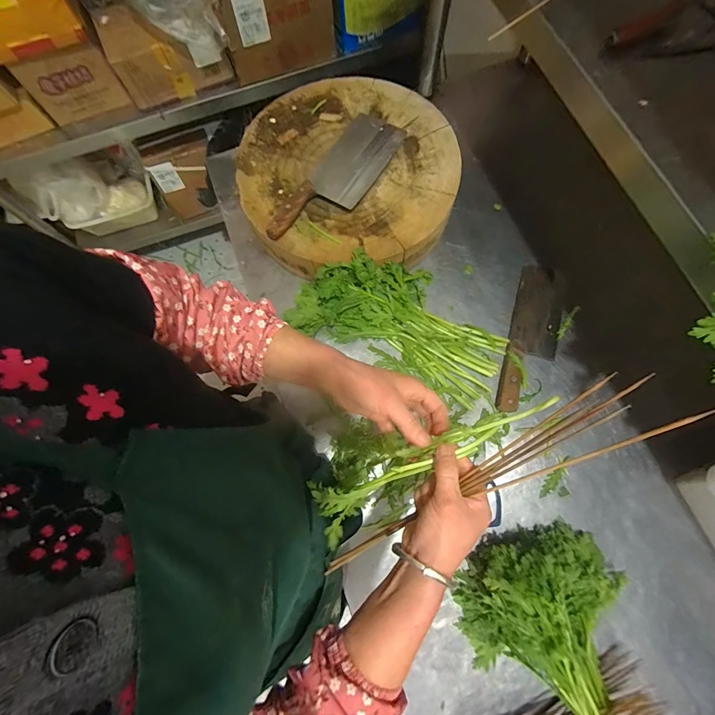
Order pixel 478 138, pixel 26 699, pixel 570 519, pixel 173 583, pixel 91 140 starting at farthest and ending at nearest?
pixel 91 140 → pixel 478 138 → pixel 570 519 → pixel 173 583 → pixel 26 699

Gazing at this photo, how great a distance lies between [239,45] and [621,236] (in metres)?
1.056

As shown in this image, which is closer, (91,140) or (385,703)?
(385,703)

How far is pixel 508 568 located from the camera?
462mm

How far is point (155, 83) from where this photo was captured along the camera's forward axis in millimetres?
981

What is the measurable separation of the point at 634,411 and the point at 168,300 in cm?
80.3

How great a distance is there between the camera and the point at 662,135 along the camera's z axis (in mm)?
387

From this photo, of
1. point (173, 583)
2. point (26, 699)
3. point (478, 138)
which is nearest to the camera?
point (26, 699)

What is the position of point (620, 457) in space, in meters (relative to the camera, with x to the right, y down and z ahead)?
(0.436, 0.165, 0.572)

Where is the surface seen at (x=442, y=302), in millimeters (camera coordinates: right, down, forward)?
(161, -104, 651)

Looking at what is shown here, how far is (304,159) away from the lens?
65.2 cm

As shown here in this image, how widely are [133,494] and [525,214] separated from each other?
840 mm

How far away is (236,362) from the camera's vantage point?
15.07 inches

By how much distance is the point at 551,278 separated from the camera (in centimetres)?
65.5

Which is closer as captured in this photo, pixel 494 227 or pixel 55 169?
pixel 494 227

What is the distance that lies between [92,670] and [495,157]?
95.3 centimetres

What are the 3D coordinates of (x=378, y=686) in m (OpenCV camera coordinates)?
(0.017, 0.275, 0.289)

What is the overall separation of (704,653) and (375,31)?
1.536 metres

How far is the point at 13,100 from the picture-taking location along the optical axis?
0.908 metres

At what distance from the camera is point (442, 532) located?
31.3cm

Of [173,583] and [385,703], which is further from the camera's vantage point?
[385,703]

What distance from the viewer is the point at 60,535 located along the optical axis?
0.560 ft

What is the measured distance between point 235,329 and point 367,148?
466 millimetres
